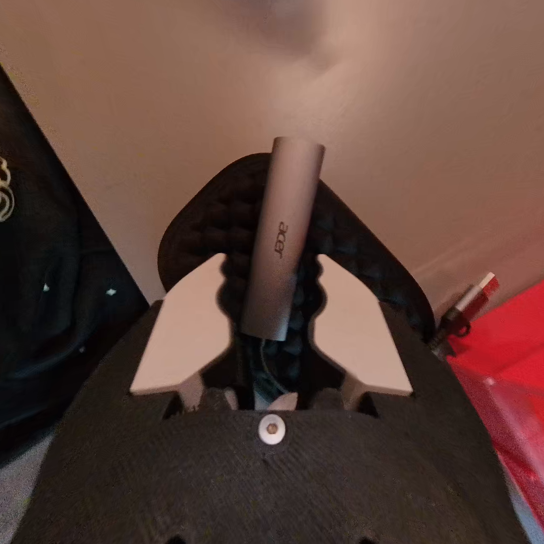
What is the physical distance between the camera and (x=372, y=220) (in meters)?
0.158

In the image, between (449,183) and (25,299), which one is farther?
(25,299)

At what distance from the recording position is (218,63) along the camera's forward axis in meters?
0.151

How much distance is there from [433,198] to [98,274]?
0.945ft

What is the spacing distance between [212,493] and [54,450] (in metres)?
0.037

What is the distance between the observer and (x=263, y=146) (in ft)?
0.508

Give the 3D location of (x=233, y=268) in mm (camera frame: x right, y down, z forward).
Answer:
(-24, -2, 141)

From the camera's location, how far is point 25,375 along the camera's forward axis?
217 mm

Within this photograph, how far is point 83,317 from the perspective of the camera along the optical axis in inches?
8.62

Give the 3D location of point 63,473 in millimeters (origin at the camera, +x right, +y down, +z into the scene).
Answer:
(-42, 41, 46)

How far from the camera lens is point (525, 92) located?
6.01 inches

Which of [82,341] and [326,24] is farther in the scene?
[82,341]

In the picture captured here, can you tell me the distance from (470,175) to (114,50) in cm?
25.2

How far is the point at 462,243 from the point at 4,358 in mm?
369

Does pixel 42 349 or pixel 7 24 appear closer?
pixel 7 24

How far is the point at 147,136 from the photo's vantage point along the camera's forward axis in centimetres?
15.4

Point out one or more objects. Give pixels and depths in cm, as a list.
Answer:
- grey hub (279, 235): 12.0 cm

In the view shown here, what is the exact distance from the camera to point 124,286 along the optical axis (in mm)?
231
